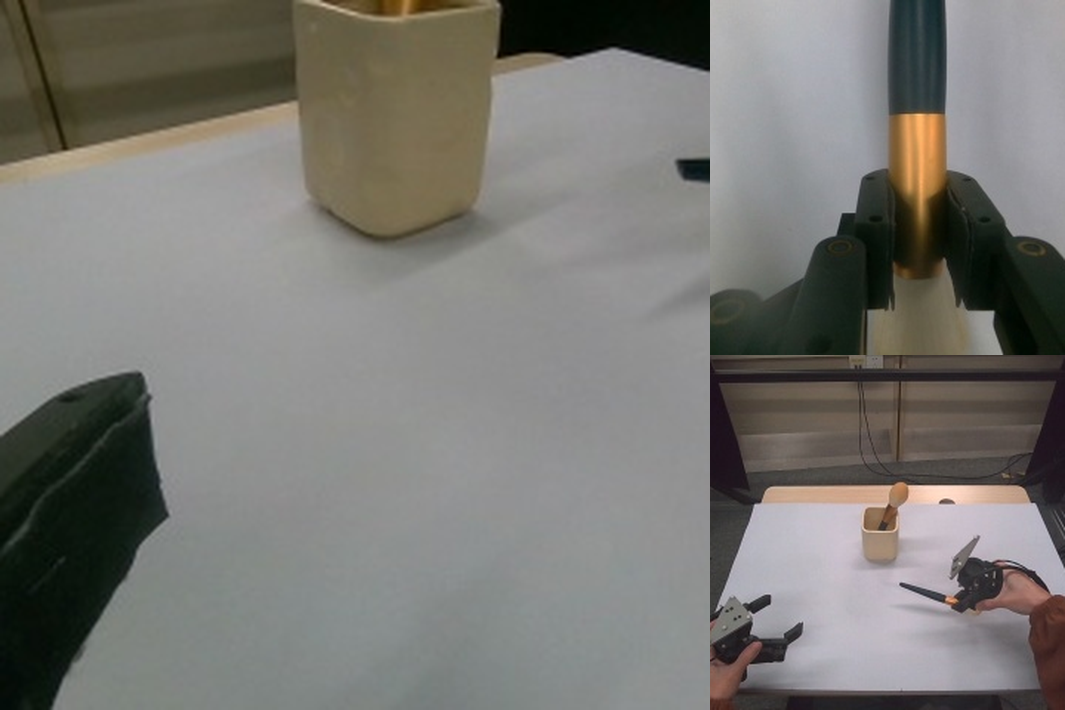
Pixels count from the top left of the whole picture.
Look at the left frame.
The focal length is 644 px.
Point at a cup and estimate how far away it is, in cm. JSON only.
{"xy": [395, 113], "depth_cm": 29.3}
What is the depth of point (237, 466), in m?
0.217
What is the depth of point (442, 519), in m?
0.201
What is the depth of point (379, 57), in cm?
27.9
